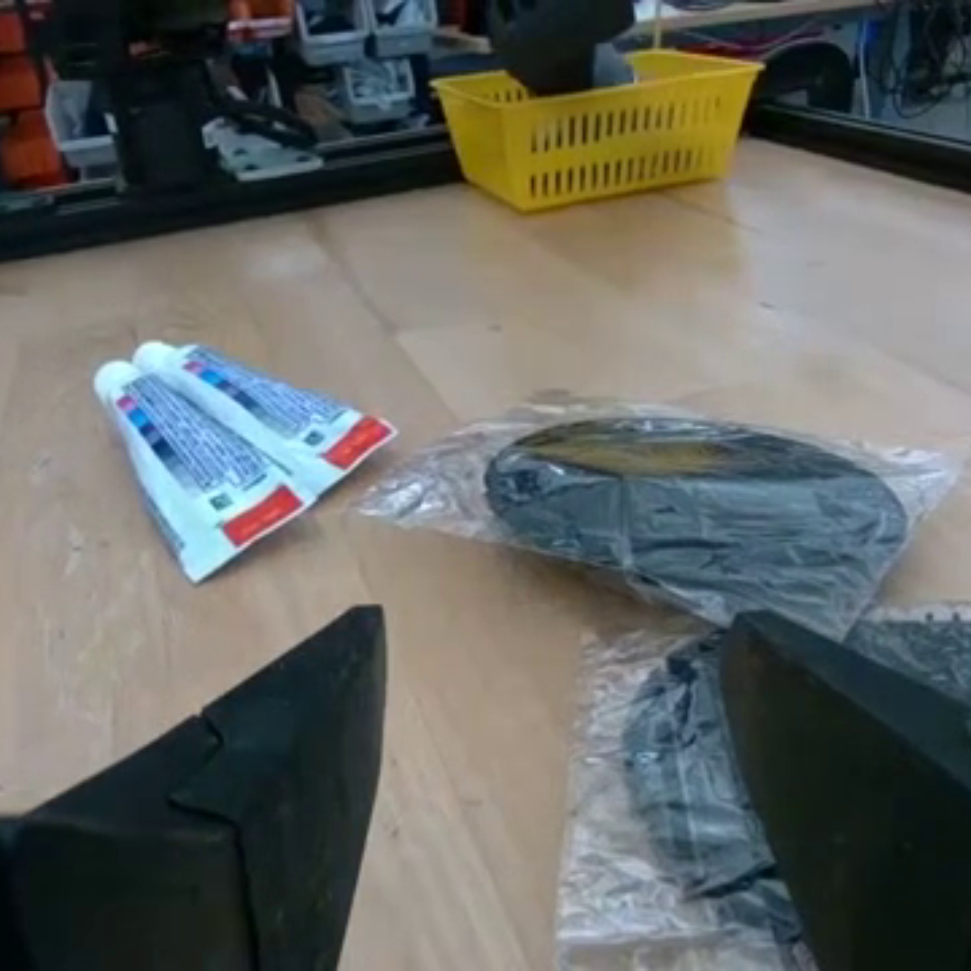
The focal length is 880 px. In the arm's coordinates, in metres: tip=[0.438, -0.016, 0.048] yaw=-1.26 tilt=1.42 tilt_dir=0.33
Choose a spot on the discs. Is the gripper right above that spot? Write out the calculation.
Discs: at (705, 513)
Going straight down, the gripper lands at: (569, 901)
Gap right in the picture ~ 0.041 m
Gap up in the picture ~ 0.084 m
Picture right, in the arm's axes = (cos(yaw), sin(yaw)) = (cos(-1.26), sin(-1.26)) = (0.306, -0.952)
Picture up, in the arm's axes = (-sin(yaw), cos(yaw)) = (0.952, 0.306)
Move = gap right * picture right + gap up * picture up = 0.041 * (0.306, -0.952) + 0.084 * (0.952, 0.306) = (0.093, -0.013) m
Goal = tip + move = (0.438, -0.016) + (0.093, -0.013) = (0.531, -0.029) m
Distance to move = sqrt(0.093**2 + (-0.013)**2) = 0.094 m
Lined up (within 0.02 m)? 0.094 >= 0.02, so no
